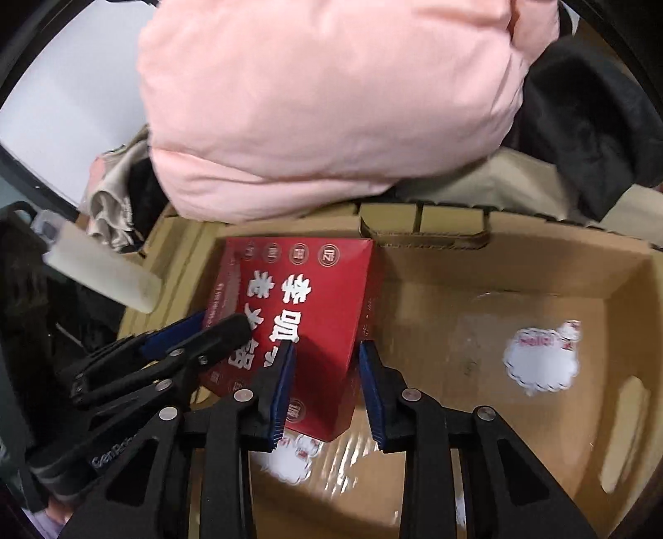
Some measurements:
Query: How much distance separates the camera from the spot at (218, 180)? A rough figure will do.
Result: 8 in.
Query: Please tell me the depth of the spot at (313, 242) as seen from the camera. A rough figure will do.
Result: 5 in.
Query: What is the Euclidean distance between the spot at (230, 280) and the spot at (218, 180)? A rough figure will do.
Result: 4 in.
Query: Could you estimate how far the spot at (114, 259) is from the camera? A rough figure will do.
Result: 10 in.
Query: checking depth order, the spot at (230, 280) or the spot at (174, 350) nearer the camera?
Result: The spot at (174, 350).
Query: Is the spot at (170, 170) in front of the spot at (236, 114), as seen from the camera? Answer yes or no.
Result: No.
Query: Judging from the image, how far is the spot at (170, 170) from the spot at (236, 114)? A rough figure will do.
Result: 5 in.
Query: The spot at (174, 350) is how far from the spot at (114, 259)? A rough figure will do.
Result: 10 in.
